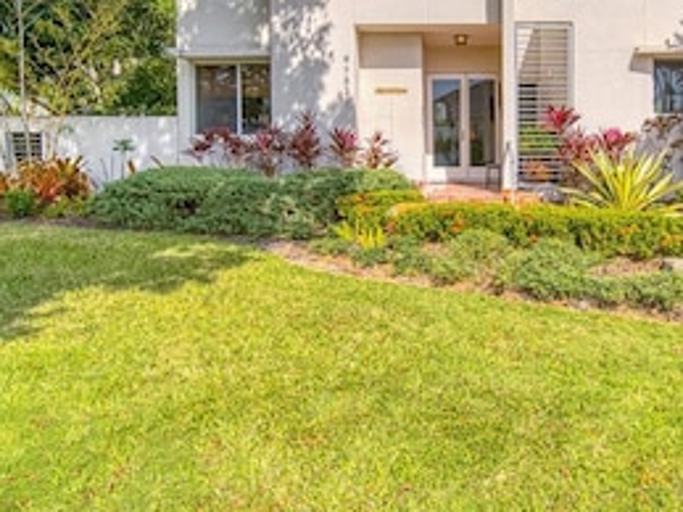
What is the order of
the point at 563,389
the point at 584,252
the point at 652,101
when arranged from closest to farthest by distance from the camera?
the point at 563,389, the point at 584,252, the point at 652,101

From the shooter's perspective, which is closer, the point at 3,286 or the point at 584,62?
the point at 3,286

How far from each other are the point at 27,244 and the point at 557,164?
777cm

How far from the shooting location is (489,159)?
1280 cm

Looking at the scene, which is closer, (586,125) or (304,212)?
(304,212)

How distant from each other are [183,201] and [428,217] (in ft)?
12.5

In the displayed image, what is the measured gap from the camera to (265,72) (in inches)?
478

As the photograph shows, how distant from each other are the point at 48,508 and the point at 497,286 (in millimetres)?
3807

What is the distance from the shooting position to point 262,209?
8.48m

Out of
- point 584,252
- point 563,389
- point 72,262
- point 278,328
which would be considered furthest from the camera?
point 72,262

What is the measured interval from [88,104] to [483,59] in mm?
9881

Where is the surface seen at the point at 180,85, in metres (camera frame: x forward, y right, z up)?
(12.40, -2.93, 3.39)

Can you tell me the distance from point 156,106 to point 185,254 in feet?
36.7

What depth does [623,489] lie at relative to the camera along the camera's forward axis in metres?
2.61

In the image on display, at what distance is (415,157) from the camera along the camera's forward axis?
11.7 m

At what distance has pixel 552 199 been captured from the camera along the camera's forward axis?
988 centimetres

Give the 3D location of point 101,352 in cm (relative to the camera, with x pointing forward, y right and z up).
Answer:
(477, -154, -59)

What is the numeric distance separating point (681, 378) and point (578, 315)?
4.25 feet

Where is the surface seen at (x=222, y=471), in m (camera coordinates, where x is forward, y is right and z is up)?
(3.16, -0.48, -0.93)

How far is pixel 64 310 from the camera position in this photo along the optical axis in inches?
227

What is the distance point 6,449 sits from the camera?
11.7 feet

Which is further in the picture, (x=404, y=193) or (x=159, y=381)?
(x=404, y=193)

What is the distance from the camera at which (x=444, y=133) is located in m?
12.9
